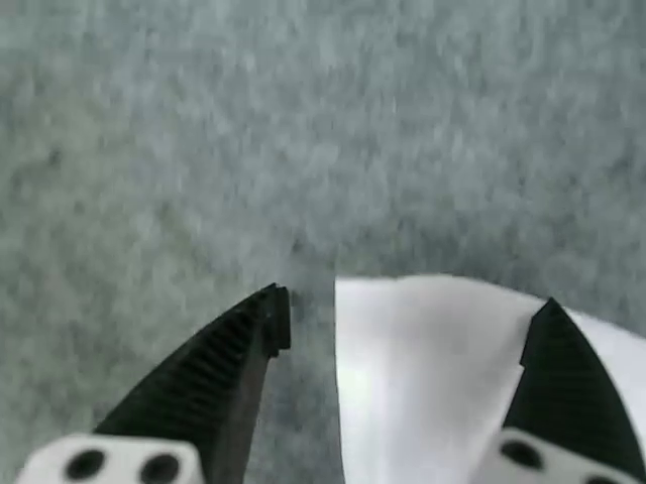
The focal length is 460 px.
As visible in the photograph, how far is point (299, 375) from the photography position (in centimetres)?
14.3

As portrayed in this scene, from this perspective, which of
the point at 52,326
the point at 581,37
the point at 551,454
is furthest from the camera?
the point at 52,326

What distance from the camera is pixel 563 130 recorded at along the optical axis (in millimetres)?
114

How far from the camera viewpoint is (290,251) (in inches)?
5.08

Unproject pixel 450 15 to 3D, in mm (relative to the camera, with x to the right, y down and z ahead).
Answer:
(31, -51, 106)

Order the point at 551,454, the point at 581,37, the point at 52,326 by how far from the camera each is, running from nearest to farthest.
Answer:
the point at 551,454 < the point at 581,37 < the point at 52,326

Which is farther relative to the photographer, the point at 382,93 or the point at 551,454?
the point at 382,93

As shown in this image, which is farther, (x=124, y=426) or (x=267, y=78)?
(x=267, y=78)

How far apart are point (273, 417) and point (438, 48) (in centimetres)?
11.9

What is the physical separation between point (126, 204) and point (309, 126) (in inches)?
2.16

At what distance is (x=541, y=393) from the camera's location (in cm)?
8.8

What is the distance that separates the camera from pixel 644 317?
0.130m

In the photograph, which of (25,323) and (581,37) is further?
(25,323)

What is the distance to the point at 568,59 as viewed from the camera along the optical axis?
0.109 meters

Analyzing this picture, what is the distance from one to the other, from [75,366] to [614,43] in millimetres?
174

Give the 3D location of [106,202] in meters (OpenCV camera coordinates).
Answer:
(-0.058, -0.009, 0.127)

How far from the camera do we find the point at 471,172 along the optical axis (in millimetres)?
119

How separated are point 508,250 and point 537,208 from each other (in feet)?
0.044

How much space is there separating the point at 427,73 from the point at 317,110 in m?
0.028

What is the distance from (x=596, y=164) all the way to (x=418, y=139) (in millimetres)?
45

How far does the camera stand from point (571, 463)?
0.231 feet

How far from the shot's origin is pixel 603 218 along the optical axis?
12.1 cm

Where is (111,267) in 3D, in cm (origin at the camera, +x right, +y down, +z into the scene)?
(-6.0, 0.9, 13.4)
